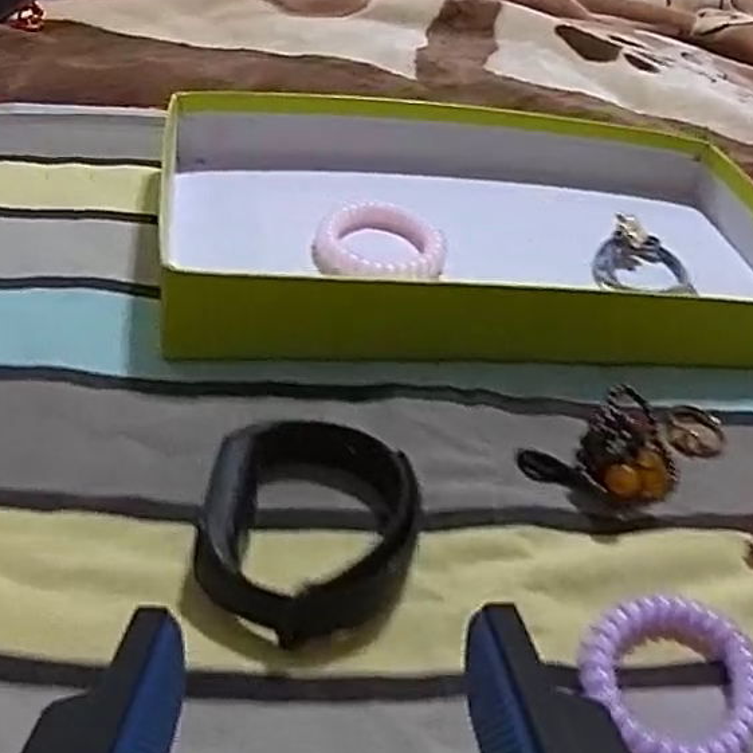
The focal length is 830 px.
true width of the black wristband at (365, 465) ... 2.0 inches
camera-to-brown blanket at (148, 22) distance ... 28.2 inches
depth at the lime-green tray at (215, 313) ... 9.7 inches
